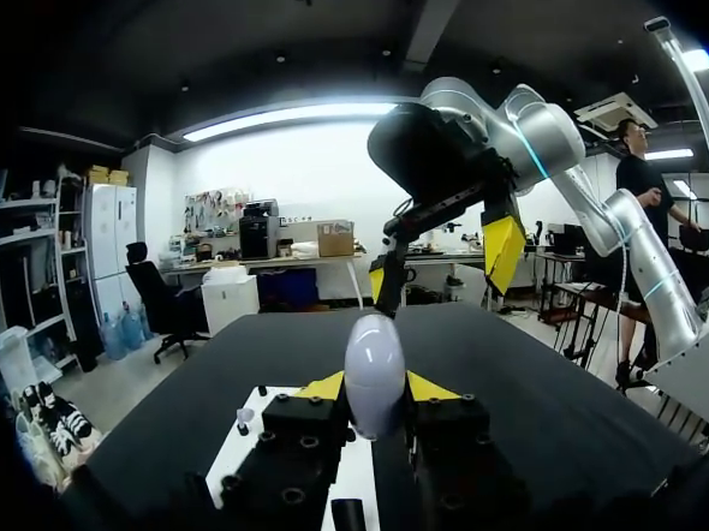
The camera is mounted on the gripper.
Q: Please tell me whether the surface at 465,299 or the case at pixel 374,374 is farther from the camera. Use a full sentence.
A: In terms of distance to the camera, between the surface at 465,299 and the case at pixel 374,374 the larger belongs to the surface at 465,299.
Q: What's the straight distance from the surface at 310,138 over to the case at pixel 374,374 (m)? Roughly is fine. Use a full sentence.
A: The Euclidean distance from the surface at 310,138 to the case at pixel 374,374 measures 3.4 metres.
Q: Estimate depth: the surface at 567,401. Measure in m. Roughly is fine. Use a full sentence.
A: The camera sees the surface at 567,401 at a depth of 0.2 metres.
Q: Which one is less deep in the scene, the surface at 310,138 or the surface at 228,300? Use a full sentence.
A: Of the surface at 310,138 and the surface at 228,300, the camera is closer to the surface at 228,300.
Q: Where along the depth axis is the surface at 240,195, counting from the camera (m)? Roughly is fine. Use a full sentence.
A: The surface at 240,195 has a depth from the camera of 3.0 metres.
Q: Is the surface at 556,249 less than 0.9 metres away from where the picture was taken? Answer yes or no.
A: no
Q: At what distance from the camera does the surface at 548,224 appear (m)? Roughly is fine. Answer in a sentence.
A: The camera's distance to the surface at 548,224 comes out to 3.0 metres.
